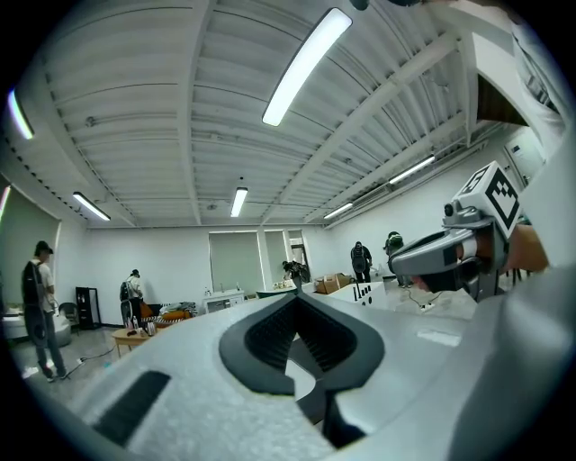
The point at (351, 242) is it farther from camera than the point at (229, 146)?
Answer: yes
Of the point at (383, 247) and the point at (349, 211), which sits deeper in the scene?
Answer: the point at (349, 211)
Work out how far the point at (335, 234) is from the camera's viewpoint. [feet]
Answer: roughly 19.2 ft
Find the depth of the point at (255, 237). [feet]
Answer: roughly 15.2 ft
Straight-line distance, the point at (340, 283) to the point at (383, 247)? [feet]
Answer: roughly 6.3 ft
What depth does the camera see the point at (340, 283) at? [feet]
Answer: roughly 13.4 ft
